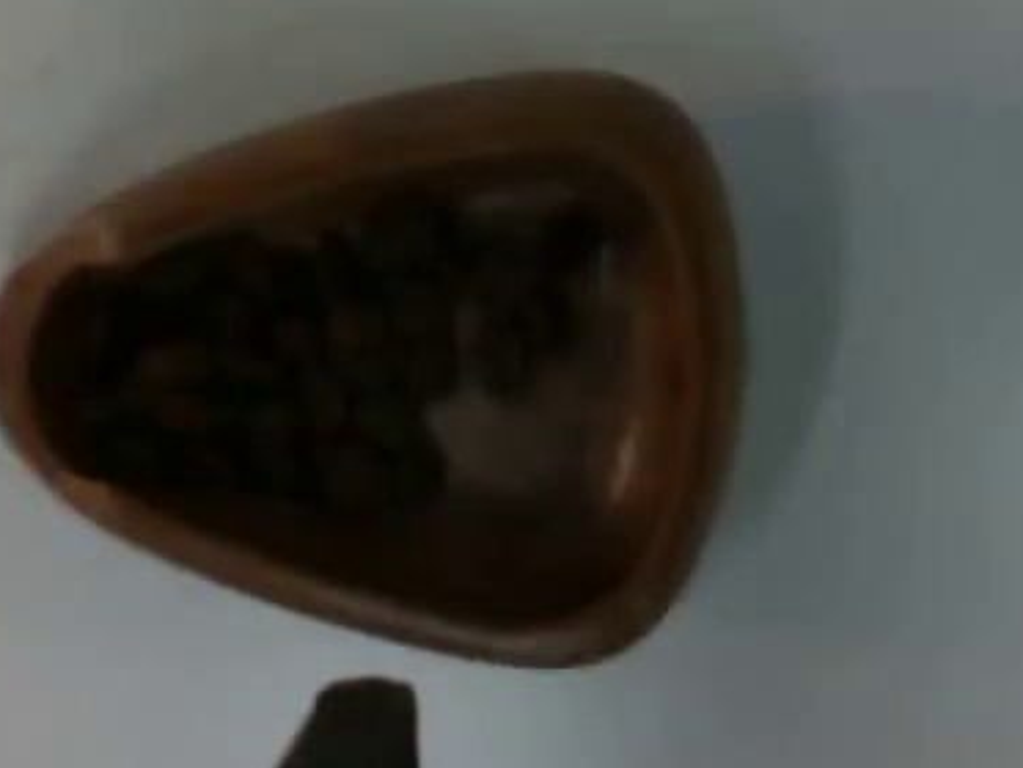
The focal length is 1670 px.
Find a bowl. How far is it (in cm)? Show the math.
Location: (556, 549)
Edges: (363, 105), (363, 628)
Size in the image = 628 - 105 = 523 px
Physical size ≈ 6.6 cm
Distance = focal length · physical size / size in the image = 1670 · 6.6 / 523 = 21.1 cm
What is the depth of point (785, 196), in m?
0.23
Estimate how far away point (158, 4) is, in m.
0.22
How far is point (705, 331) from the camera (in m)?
0.21
